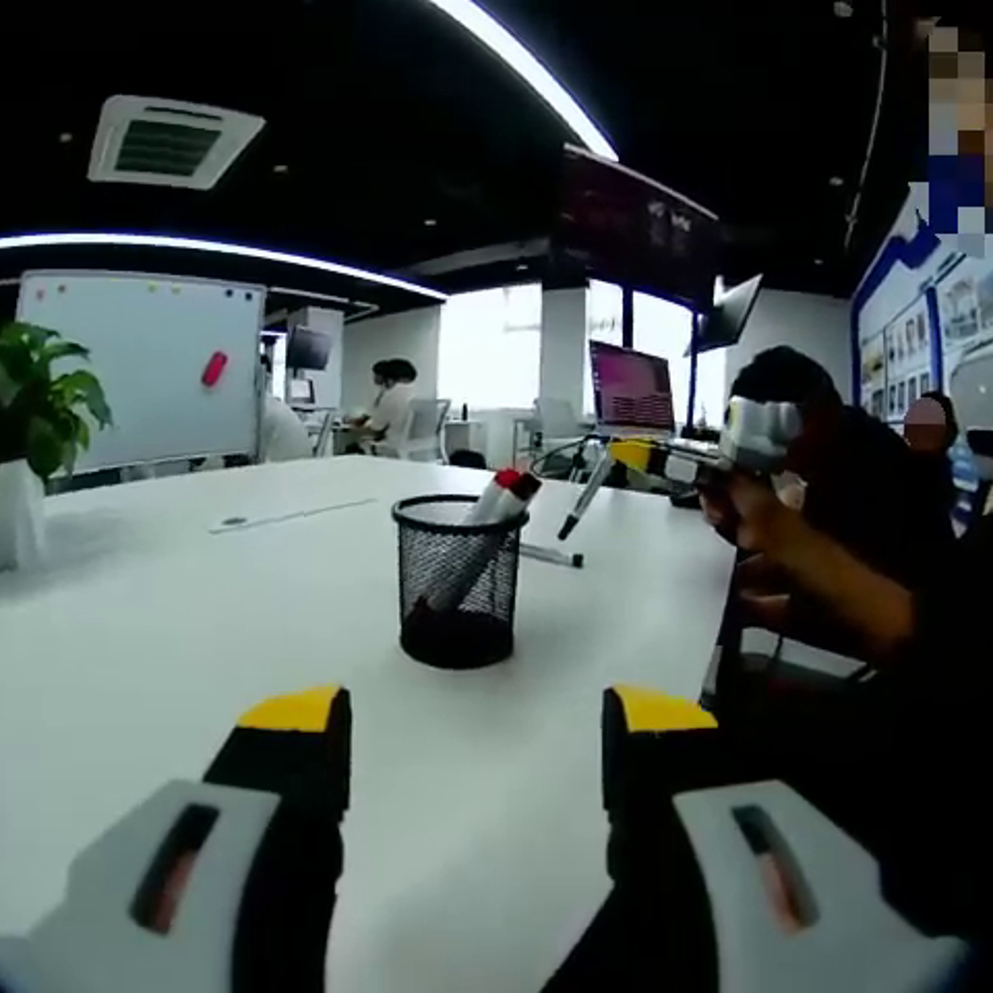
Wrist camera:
Q: From the camera's view, compared with the whiteboard seen at (x=154, y=329), is the pen holder seen at (x=458, y=567) right or left?
A) right
B) left
A: A
Q: Hey, quick question: would the pen holder seen at (x=458, y=567) be too wide for the gripper if the fingers open to 5 centimetres?
A) No
B) Yes
A: B
Q: To bring the pen holder seen at (x=458, y=567) over to the whiteboard seen at (x=154, y=329), does the robot need to move it down or up in the image?
A) up
B) down
A: A
Q: Which is true of the whiteboard seen at (x=154, y=329) compared with the pen holder seen at (x=458, y=567): it is farther from the camera, or it is closer to the camera?
A) farther
B) closer
A: A
